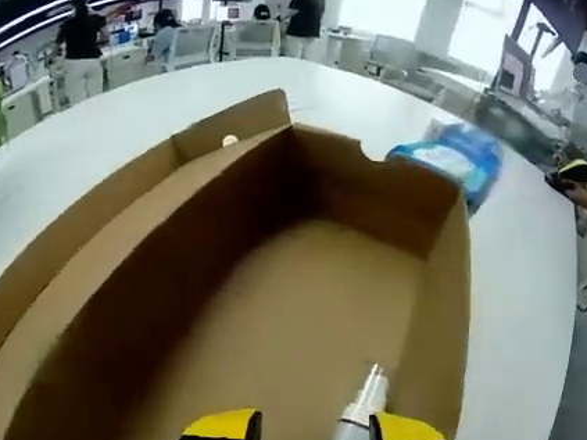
depth reading for the open box seen at (110, 293): 112 millimetres
depth to the point at (146, 318): 140 millimetres
range to the point at (262, 153): 215 millimetres
Distance (the open box seen at (110, 293), the point at (262, 49)): 3218 millimetres
sensor-to-point at (136, 254) distance: 126 millimetres
closer to camera (the point at (373, 315) vs the point at (213, 185)): the point at (213, 185)
the point at (262, 49) depth from viewpoint: 2723 millimetres
